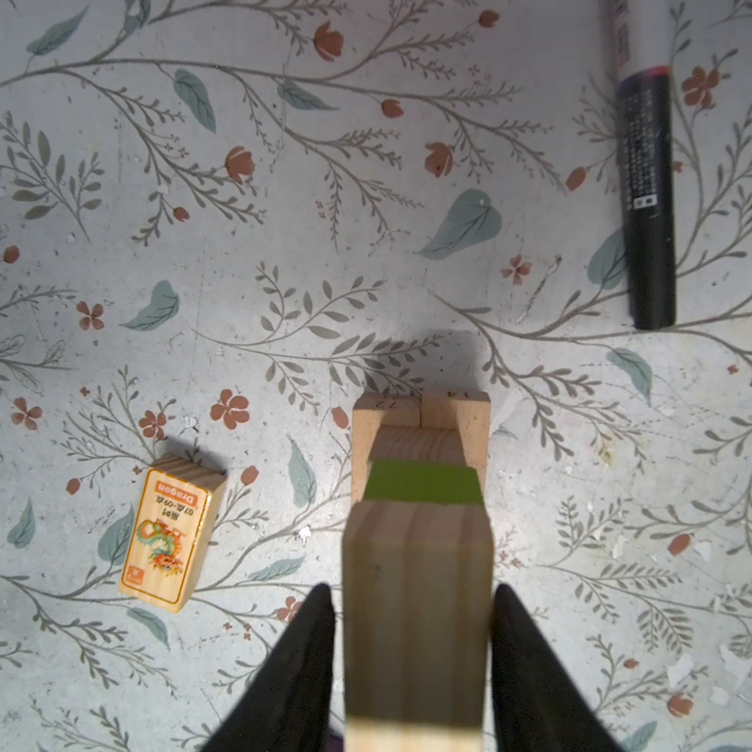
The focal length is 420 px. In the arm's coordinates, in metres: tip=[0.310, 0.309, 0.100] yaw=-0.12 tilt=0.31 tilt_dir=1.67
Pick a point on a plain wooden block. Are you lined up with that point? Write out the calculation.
Plain wooden block: pixel (378, 411)
Going straight down, the gripper lands at: (409, 607)
Error right in the image: about -0.015 m
Error up in the image: about 0.026 m
Image right, in the arm's axes = (cos(yaw), sin(yaw)) = (cos(-0.12), sin(-0.12)) = (0.993, -0.120)
Image up, in the arm's axes = (-sin(yaw), cos(yaw)) = (0.120, 0.993)
Move = error right * image right + error up * image up = -0.015 * (0.993, -0.120) + 0.026 * (0.120, 0.993) = (-0.012, 0.028) m
Goal = tip + move = (0.310, 0.309) + (-0.012, 0.028) = (0.298, 0.337) m
Distance to move = sqrt((-0.012)^2 + 0.028^2) = 0.030 m
Lined up (within 0.02 m)? 0.030 >= 0.02, so no
